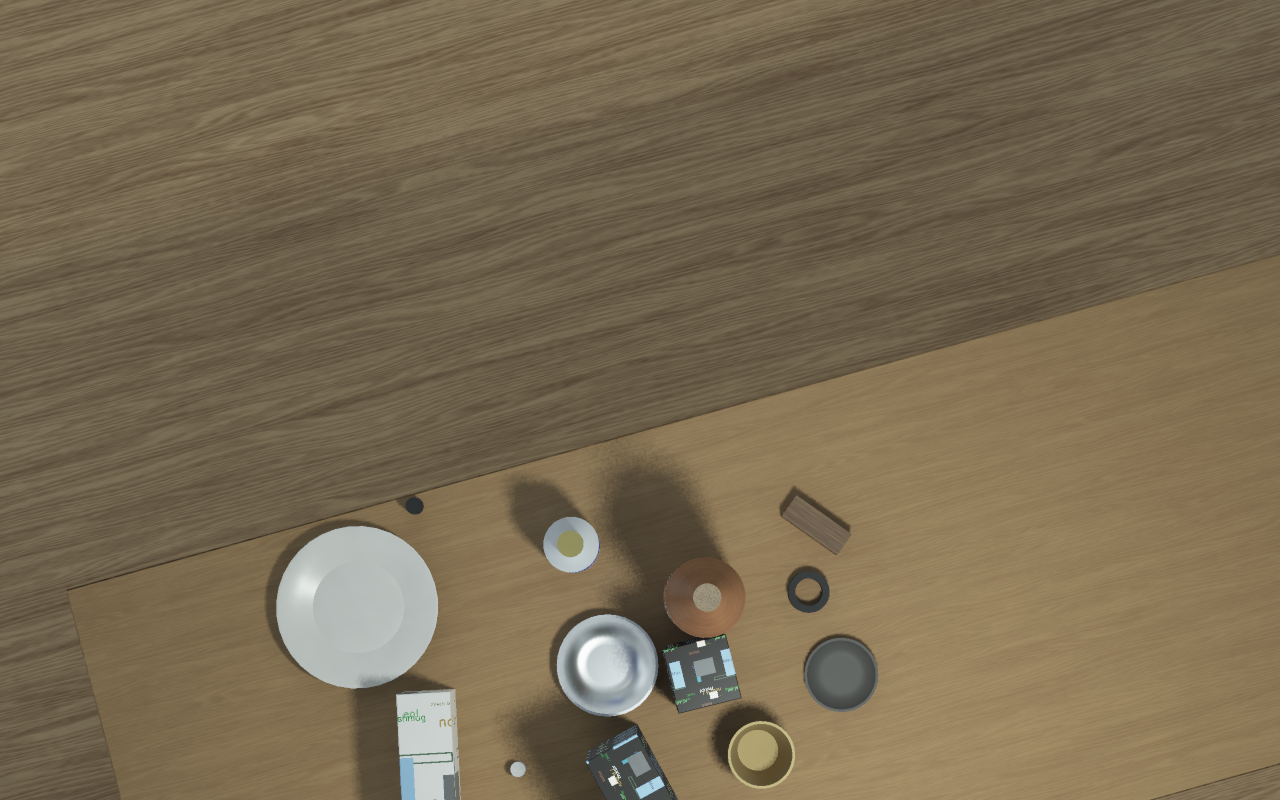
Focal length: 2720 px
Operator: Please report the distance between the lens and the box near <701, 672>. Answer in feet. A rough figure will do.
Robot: 10 feet.
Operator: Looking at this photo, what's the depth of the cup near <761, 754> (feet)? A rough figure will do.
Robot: 10 feet.
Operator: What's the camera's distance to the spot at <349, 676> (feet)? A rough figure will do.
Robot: 10 feet.
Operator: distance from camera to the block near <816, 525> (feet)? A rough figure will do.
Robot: 10 feet.
